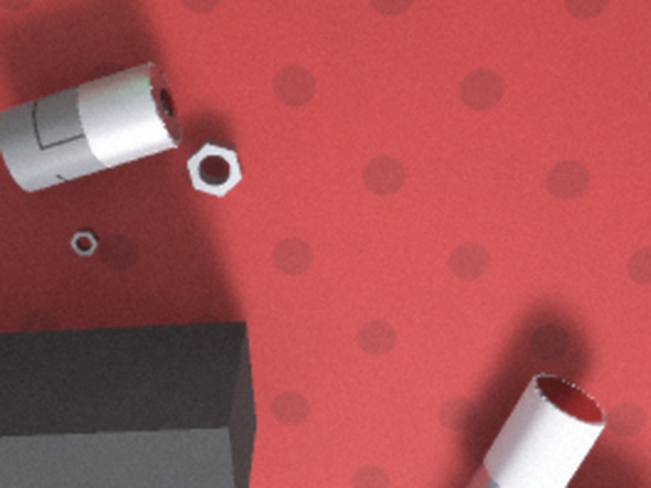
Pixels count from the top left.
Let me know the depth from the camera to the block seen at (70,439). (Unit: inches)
13.9
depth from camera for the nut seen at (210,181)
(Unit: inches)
15.6
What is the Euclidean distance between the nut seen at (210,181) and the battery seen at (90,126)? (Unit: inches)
2.2
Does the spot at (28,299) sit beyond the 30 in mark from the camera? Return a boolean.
False
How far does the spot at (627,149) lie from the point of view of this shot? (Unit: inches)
15.6
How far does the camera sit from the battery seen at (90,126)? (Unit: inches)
14.1
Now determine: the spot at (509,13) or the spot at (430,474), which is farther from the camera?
spot at (430,474)
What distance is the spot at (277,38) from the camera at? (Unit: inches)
14.9
